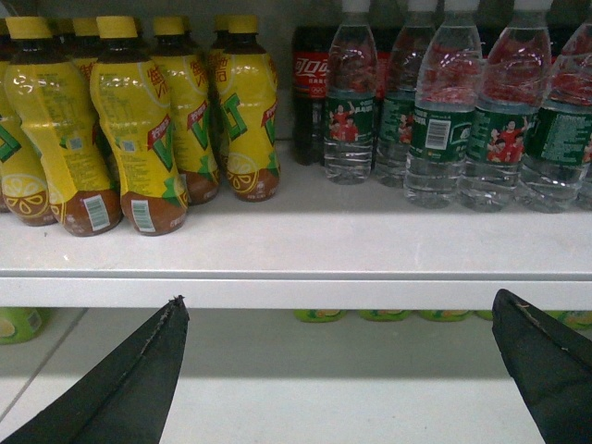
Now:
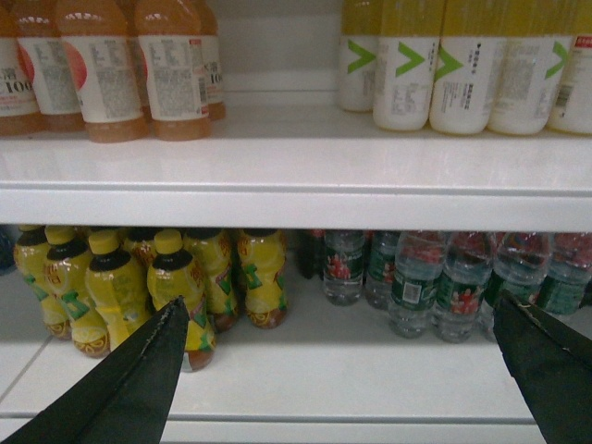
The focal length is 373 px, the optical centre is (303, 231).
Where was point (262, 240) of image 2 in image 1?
[245, 58]
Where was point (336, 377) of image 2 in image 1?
[341, 240]
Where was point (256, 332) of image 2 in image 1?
[241, 204]
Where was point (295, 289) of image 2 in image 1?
[290, 170]
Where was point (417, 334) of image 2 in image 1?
[442, 202]
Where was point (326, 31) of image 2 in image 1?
out of view
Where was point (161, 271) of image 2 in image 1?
[106, 65]
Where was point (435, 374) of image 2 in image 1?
[468, 237]
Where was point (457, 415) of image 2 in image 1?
[502, 272]
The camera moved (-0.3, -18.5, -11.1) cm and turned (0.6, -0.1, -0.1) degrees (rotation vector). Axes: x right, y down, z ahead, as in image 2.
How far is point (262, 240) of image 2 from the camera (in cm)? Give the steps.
Same point in image 1: (245, 58)
Lens distortion: small
With the camera's turn undone = (245, 58) rotated by (-0.6, 0.1, 0.1) degrees = (246, 63)
Parallax in y = 63 - 240 = -177 px
Pixels from centre = 63 - 231 = -168 px
Depth = (focal length * move down - pixels from centre * move ahead) / parallax = (373 * (-18.5) - (-168) * (-11.1)) / (-177) = (-6900.5 - 1864.8) / (-177) = -8765.3 / (-177) = 49.5 cm
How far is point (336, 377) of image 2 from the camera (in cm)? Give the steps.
Same point in image 1: (341, 240)
Lens distortion: small
With the camera's turn undone = (341, 240) rotated by (-0.6, 0.1, 0.1) degrees = (342, 244)
Parallax in y = 244 - 377 = -133 px
Pixels from centre = 244 - 231 = 13 px
Depth = (focal length * move down - pixels from centre * move ahead) / parallax = (373 * (-18.5) - 13 * (-11.1)) / (-133) = (-6900.5 - (-144.3)) / (-133) = -6756.2 / (-133) = 50.8 cm
